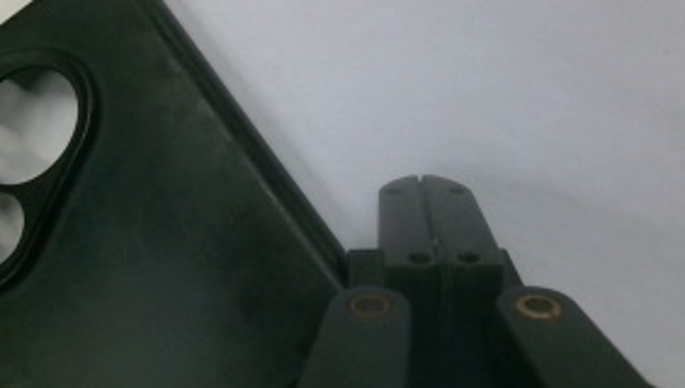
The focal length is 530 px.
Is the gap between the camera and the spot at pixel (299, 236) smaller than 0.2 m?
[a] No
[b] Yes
b

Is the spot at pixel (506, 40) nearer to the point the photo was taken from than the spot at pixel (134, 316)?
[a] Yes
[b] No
b

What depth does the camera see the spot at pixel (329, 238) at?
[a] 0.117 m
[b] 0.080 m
a

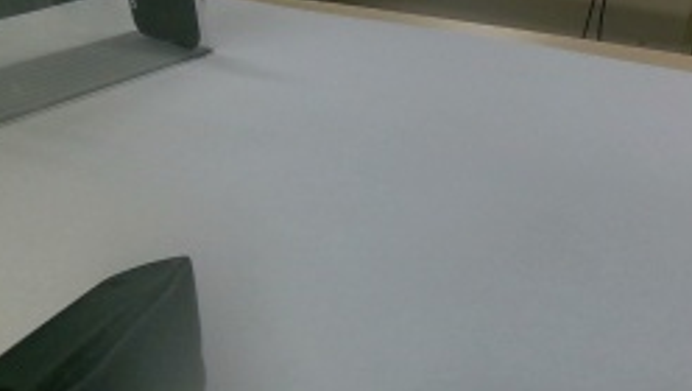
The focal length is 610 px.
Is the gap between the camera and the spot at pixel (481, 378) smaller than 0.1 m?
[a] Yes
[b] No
b

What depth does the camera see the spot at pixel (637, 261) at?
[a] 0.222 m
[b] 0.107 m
a

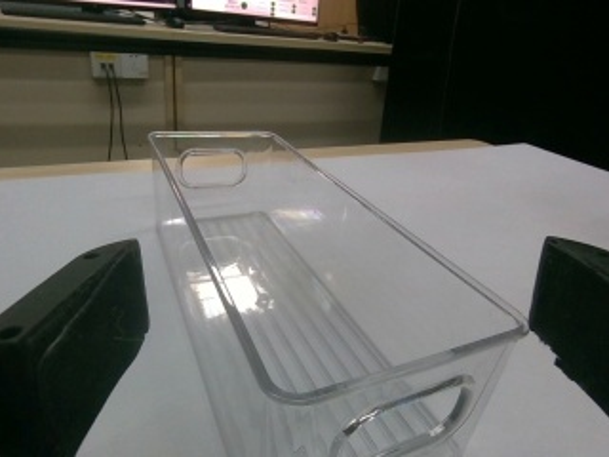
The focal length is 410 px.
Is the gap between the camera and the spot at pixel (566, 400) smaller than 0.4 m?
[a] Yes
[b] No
a

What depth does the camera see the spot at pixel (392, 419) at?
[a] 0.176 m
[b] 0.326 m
a

